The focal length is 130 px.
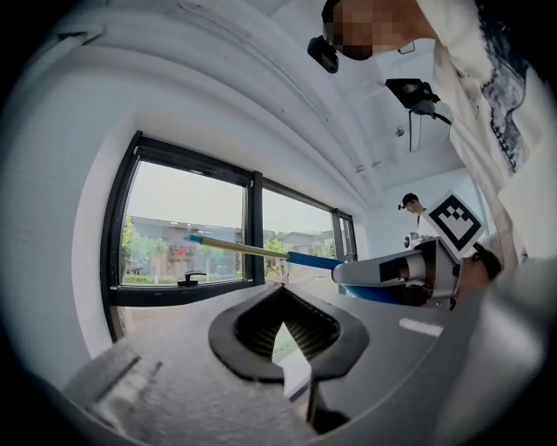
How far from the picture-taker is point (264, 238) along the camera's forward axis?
1088 mm

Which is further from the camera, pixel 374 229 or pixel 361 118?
pixel 374 229

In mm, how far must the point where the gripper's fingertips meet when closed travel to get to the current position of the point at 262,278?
875

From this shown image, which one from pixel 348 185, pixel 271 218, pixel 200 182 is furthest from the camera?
pixel 348 185

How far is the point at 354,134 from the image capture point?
0.907 meters

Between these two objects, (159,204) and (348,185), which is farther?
(348,185)

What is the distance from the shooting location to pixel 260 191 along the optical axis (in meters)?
1.051

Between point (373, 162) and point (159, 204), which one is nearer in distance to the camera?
point (159, 204)

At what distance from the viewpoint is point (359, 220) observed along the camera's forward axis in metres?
2.714

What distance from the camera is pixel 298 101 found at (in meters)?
0.645

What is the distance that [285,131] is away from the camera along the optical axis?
33.22 inches

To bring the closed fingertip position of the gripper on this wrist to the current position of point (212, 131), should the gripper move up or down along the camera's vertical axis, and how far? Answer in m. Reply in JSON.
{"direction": "up", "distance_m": 0.567}

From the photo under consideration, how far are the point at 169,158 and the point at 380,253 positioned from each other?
351.8 centimetres

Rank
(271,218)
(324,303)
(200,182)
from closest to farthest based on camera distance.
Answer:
(324,303), (200,182), (271,218)

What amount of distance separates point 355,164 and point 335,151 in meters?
0.390

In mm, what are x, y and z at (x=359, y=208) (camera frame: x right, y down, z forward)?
(1629, -242, 2443)

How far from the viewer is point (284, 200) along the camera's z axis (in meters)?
1.380

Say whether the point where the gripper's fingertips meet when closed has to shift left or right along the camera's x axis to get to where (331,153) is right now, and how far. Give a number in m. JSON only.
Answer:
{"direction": "right", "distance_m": 0.480}

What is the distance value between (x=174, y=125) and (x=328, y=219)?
2181 mm

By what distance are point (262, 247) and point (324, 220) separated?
1339 mm

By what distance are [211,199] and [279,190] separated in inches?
26.15

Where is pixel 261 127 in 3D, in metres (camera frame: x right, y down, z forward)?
(-0.127, -0.639, 0.791)

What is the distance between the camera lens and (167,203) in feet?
2.173

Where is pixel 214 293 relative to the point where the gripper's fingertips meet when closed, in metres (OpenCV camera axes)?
(-0.403, 0.385, 0.577)

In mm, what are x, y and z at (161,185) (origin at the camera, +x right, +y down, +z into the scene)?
(-739, -215, 642)

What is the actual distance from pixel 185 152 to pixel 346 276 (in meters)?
1.032

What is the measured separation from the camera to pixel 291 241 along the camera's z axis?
52.59 inches
